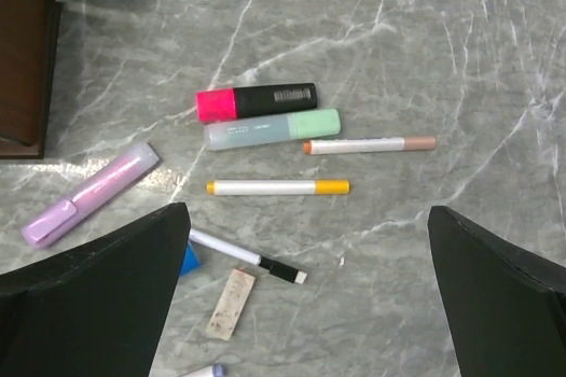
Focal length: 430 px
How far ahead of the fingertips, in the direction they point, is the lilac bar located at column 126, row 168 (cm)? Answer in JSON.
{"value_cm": 14}
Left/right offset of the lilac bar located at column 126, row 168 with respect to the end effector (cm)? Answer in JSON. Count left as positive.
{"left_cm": 16}
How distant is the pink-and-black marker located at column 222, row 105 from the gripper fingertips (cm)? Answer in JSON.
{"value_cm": 24}
